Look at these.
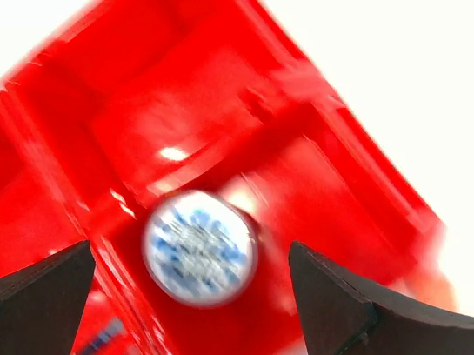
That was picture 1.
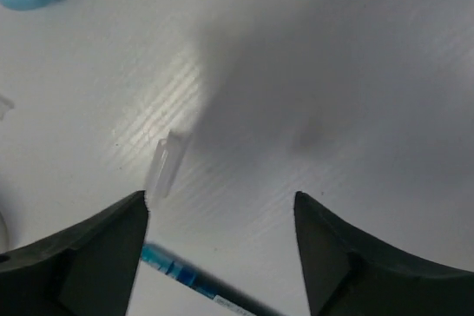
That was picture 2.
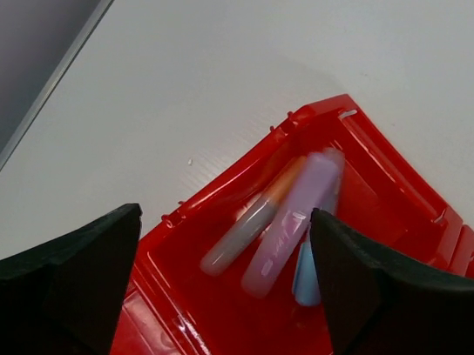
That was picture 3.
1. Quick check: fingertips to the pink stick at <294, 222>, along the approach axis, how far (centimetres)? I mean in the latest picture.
4.8 cm
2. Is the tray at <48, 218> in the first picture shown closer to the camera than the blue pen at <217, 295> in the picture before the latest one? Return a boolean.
false
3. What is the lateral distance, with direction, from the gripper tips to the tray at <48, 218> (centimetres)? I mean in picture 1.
left by 12.7 cm
